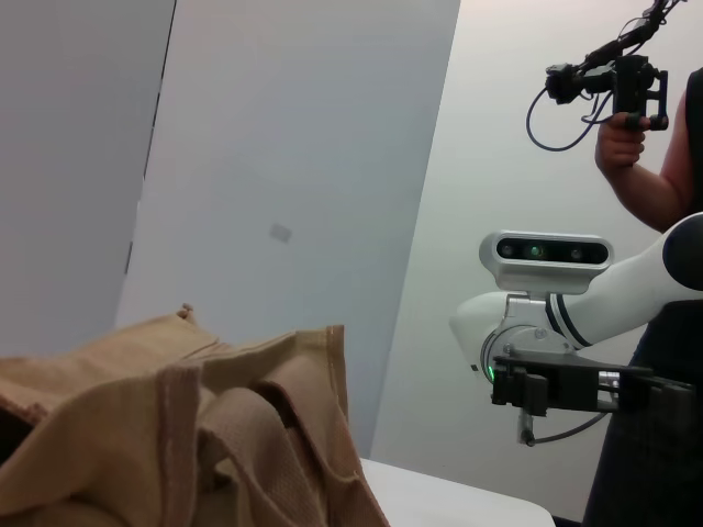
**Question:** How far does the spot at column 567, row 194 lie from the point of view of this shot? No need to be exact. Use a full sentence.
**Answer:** Seen from the camera, the spot at column 567, row 194 lies at a depth of 175 centimetres.

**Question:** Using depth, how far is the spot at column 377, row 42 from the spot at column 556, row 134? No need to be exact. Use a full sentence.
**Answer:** The actual distance between the spot at column 377, row 42 and the spot at column 556, row 134 is close to 95 centimetres.

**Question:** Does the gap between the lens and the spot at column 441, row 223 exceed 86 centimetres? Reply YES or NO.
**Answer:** YES

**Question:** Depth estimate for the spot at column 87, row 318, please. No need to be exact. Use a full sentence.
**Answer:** The depth of the spot at column 87, row 318 is 76 centimetres.

